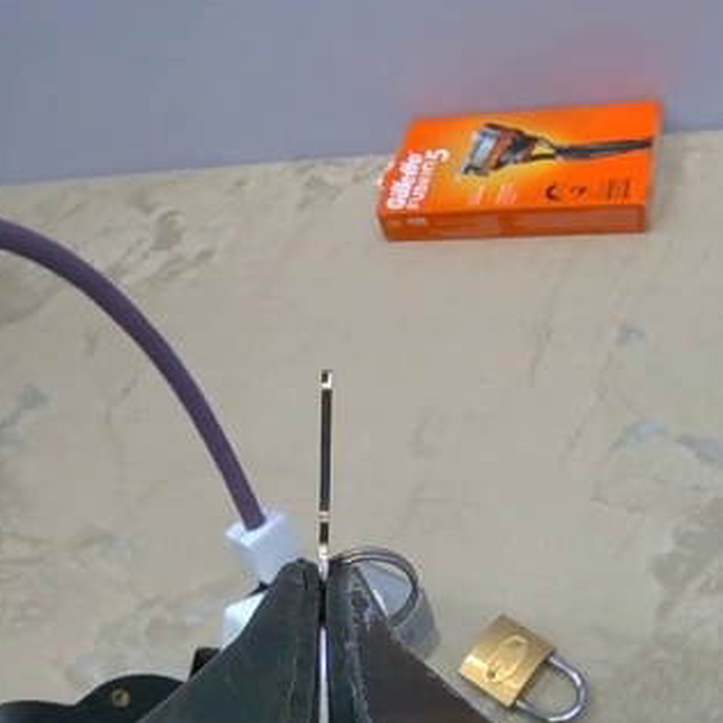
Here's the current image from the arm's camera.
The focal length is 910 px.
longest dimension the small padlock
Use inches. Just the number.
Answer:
2.2
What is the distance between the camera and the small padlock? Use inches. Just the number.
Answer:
16.8
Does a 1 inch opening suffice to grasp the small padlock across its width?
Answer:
No
